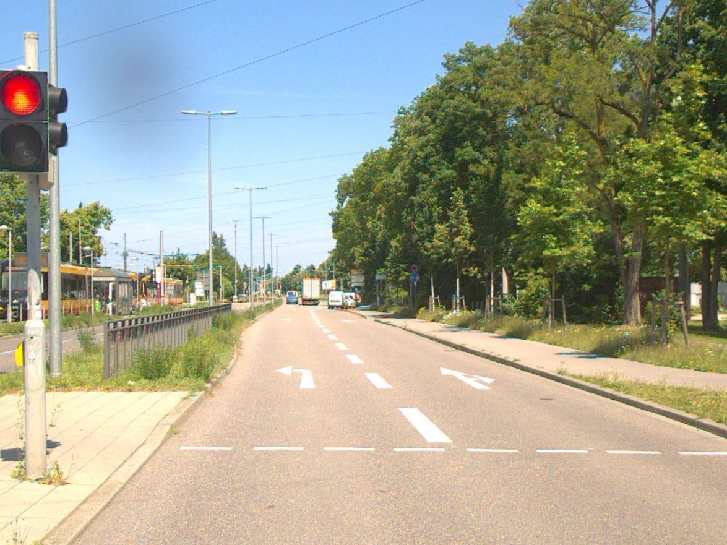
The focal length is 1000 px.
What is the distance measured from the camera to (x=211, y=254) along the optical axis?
136ft

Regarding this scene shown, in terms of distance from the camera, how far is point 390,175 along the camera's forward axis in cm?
7803

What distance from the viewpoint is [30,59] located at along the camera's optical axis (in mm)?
7680

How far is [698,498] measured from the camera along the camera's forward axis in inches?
302

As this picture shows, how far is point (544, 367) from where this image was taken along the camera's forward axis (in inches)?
779

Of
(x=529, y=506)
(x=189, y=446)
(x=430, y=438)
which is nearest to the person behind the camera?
(x=529, y=506)

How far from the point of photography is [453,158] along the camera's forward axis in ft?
198

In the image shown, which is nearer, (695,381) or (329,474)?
(329,474)

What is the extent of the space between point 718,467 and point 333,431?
398 cm

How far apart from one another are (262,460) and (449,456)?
5.79 feet

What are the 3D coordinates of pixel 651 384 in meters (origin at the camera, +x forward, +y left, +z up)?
(15.75, -4.48, -1.67)

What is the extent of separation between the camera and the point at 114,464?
27.8ft

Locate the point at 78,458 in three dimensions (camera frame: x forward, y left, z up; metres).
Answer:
(8.67, 2.51, -1.55)

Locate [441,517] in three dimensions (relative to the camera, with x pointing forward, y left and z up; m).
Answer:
(6.83, -0.53, -1.60)

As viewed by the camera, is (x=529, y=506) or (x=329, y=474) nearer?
(x=529, y=506)

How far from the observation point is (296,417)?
1219cm

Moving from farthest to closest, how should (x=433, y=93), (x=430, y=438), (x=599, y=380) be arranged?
(x=433, y=93) → (x=599, y=380) → (x=430, y=438)

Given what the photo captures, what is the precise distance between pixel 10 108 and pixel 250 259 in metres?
63.5

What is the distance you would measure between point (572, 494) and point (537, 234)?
79.5ft

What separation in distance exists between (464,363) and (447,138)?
40.6 m

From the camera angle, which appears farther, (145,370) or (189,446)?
(145,370)

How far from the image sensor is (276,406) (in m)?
13.4

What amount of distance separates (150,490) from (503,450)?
375 centimetres
